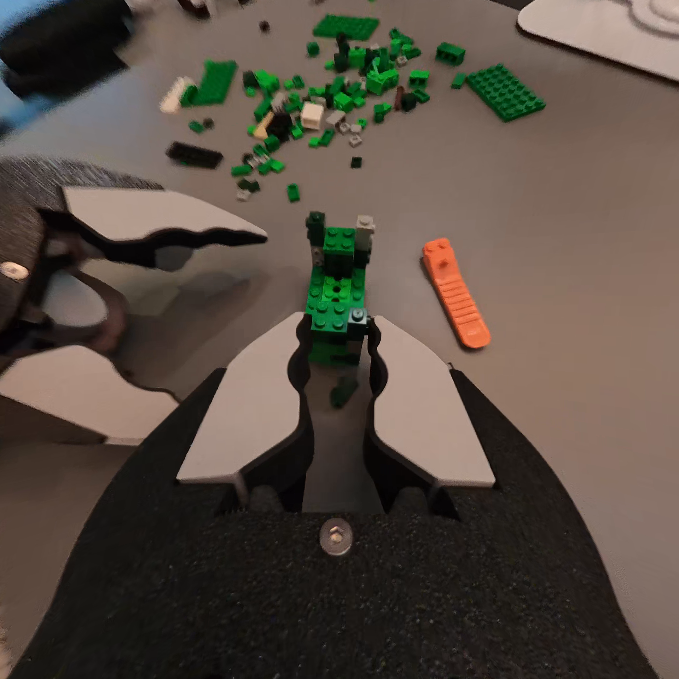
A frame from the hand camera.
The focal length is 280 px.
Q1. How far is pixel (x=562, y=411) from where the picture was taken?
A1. 5.7 in

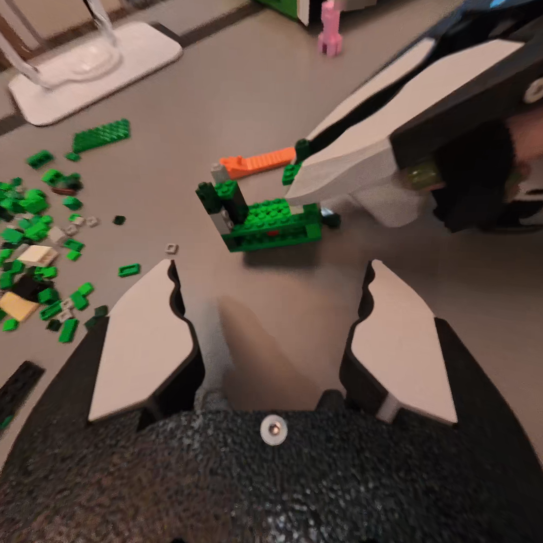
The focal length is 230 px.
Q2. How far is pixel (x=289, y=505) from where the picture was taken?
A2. 1.6 in

